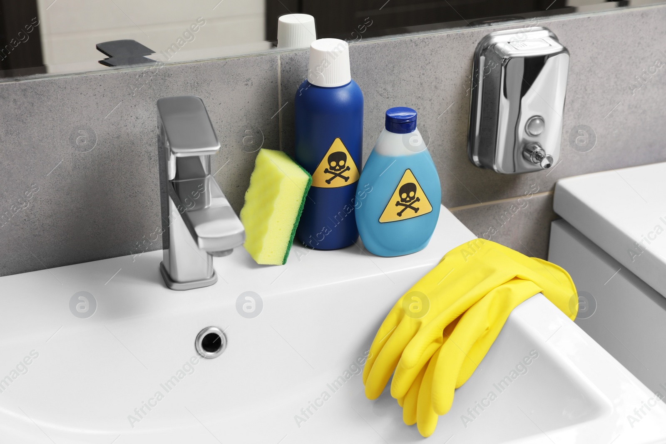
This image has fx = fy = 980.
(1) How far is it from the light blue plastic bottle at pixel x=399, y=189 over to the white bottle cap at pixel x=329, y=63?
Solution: Roughly 142 mm
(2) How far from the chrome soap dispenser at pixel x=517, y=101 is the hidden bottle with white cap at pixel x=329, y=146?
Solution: Roughly 221 mm
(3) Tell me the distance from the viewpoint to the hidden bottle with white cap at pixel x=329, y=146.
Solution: Roughly 971 mm
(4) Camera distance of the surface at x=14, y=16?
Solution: Roughly 917 mm
